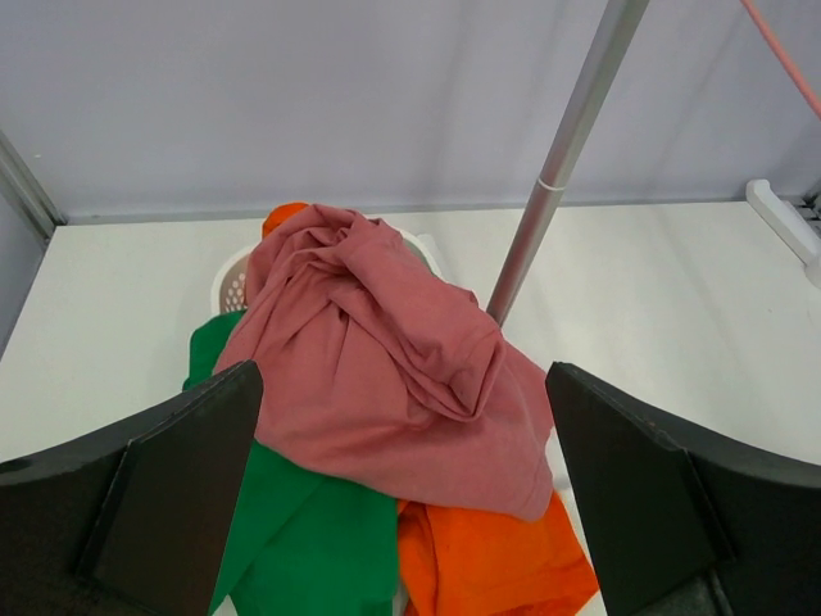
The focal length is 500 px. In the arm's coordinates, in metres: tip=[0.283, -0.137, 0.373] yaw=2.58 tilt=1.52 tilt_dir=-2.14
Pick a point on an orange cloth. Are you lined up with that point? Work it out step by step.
Orange cloth: pixel (471, 564)
Going straight down, the gripper lands at: (381, 564)
Offset right in the picture ~ 0.066 m
Offset up in the picture ~ 0.001 m
Picture right, in the arm's axes = (cos(yaw), sin(yaw)) = (cos(2.58), sin(2.58)) = (-0.846, 0.533)
Picture up, in the arm's axes = (-sin(yaw), cos(yaw)) = (-0.533, -0.846)
Move = offset right * picture right + offset up * picture up = 0.066 * (-0.846, 0.533) + 0.001 * (-0.533, -0.846) = (-0.056, 0.034) m
Target = tip + move = (0.283, -0.137) + (-0.056, 0.034) = (0.227, -0.103) m
Distance to move = sqrt((-0.056)**2 + 0.034**2) = 0.066 m
Lined up (within 0.02 m)? 0.066 >= 0.02, so no
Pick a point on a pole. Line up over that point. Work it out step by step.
Pole: pixel (583, 121)
Going straight down, the gripper lands at: (381, 564)
Offset right in the picture ~ 0.121 m
Offset up in the picture ~ 0.234 m
Picture right, in the arm's axes = (cos(yaw), sin(yaw)) = (cos(2.58), sin(2.58)) = (-0.846, 0.533)
Picture up, in the arm's axes = (-sin(yaw), cos(yaw)) = (-0.533, -0.846)
Move = offset right * picture right + offset up * picture up = 0.121 * (-0.846, 0.533) + 0.234 * (-0.533, -0.846) = (-0.227, -0.133) m
Target = tip + move = (0.283, -0.137) + (-0.227, -0.133) = (0.056, -0.270) m
Distance to move = sqrt((-0.227)**2 + (-0.133)**2) = 0.263 m
Lined up to begin with (within 0.02 m)? 0.263 >= 0.02, so no
